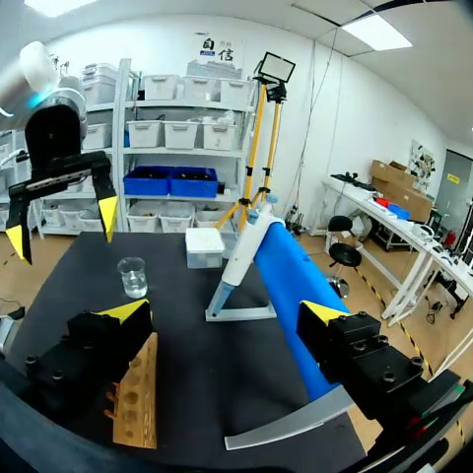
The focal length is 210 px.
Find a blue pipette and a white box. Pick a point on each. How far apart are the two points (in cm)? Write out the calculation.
Blue pipette: pixel (290, 296), depth ≈ 20.0 cm
White box: pixel (204, 246), depth ≈ 58.4 cm
Offset across the image ≈ 12.9 cm
Depth offset = 58.4 − 20.0 = 38.4 cm
Distance = √(offset across the image² + depth offset²) = √(12.9² + 38.4²) = 40.5 cm
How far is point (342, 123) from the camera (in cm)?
221.5
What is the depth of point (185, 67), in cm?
169.7
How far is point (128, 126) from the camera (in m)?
1.568
